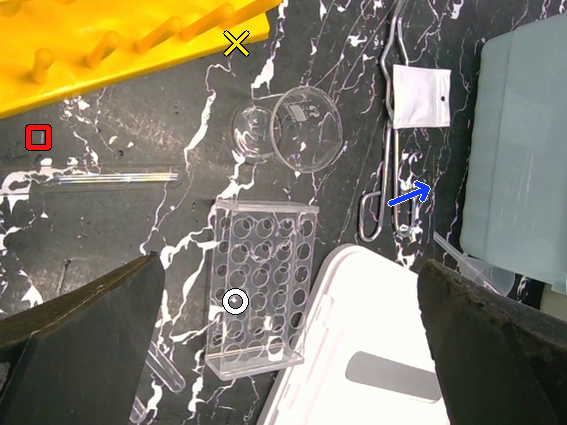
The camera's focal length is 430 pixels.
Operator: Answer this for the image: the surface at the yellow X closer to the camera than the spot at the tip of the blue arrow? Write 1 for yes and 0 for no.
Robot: 1
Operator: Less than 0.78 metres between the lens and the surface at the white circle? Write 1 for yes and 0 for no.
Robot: 1
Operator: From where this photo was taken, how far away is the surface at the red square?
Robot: about 0.269 metres
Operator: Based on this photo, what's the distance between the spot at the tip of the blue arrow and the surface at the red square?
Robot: about 0.364 metres
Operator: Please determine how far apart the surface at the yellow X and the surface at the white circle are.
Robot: about 0.200 metres
